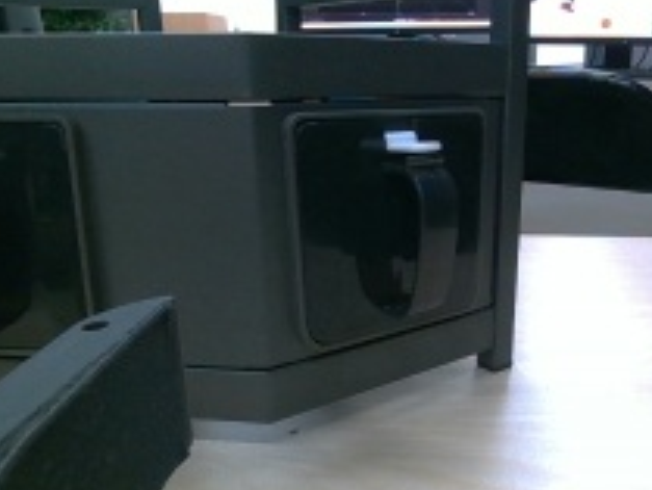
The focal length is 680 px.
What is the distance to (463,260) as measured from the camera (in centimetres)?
25.2

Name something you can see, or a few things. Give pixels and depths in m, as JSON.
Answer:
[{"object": "box", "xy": [170, 70], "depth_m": 0.205}]

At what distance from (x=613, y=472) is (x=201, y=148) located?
6.32 inches

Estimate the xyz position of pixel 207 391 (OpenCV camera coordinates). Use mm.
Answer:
(-37, 48, 226)

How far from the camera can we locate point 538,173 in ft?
3.473

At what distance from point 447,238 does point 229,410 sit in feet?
0.294

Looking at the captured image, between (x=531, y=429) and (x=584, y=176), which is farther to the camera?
(x=584, y=176)

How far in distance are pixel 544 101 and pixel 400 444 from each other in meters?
0.880

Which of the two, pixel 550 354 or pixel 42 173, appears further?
pixel 550 354

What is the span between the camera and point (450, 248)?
0.221 metres

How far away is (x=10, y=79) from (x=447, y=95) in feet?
0.442

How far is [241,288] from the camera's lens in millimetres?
213

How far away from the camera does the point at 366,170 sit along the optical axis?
0.722 ft

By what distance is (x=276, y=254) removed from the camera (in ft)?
0.688

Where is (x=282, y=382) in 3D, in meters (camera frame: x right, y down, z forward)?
(-0.013, 0.044, 0.221)

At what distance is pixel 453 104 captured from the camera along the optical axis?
0.236 meters

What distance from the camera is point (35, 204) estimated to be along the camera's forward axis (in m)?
0.228
